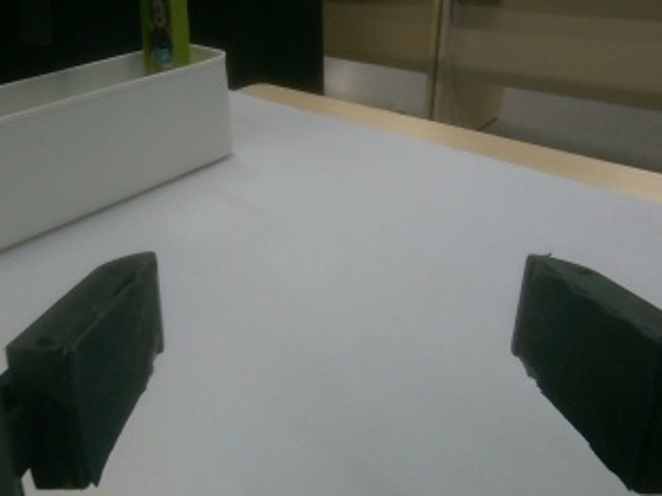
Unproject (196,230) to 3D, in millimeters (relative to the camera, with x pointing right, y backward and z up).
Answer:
(-102, -346, 13)

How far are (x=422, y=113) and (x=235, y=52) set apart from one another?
1120mm

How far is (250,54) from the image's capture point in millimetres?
1120

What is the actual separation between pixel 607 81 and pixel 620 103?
0.076 meters

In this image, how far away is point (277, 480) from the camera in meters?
0.192

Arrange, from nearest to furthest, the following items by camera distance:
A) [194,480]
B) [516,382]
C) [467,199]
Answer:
[194,480] < [516,382] < [467,199]

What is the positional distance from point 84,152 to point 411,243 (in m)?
0.256

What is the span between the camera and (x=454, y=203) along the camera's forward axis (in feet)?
1.198

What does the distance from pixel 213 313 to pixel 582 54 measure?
159.1 centimetres

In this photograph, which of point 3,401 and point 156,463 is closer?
point 3,401

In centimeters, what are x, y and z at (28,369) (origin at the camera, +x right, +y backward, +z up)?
(-4.1, -5.9, -1.6)

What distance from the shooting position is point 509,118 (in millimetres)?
2340

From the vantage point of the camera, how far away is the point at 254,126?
51.4 cm

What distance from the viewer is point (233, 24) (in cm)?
103.8

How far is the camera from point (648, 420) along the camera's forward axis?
0.071 m

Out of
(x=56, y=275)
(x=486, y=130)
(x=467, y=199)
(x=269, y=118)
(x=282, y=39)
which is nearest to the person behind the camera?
(x=56, y=275)

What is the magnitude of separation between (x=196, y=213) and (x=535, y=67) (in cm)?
154.3

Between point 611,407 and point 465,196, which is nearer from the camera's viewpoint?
point 611,407

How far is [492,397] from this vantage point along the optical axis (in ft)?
0.733

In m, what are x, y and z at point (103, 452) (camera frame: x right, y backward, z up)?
(-0.035, -0.069, -0.032)

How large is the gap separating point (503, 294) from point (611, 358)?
211 mm

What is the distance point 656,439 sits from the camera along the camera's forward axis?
0.071m

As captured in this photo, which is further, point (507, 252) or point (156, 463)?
point (507, 252)
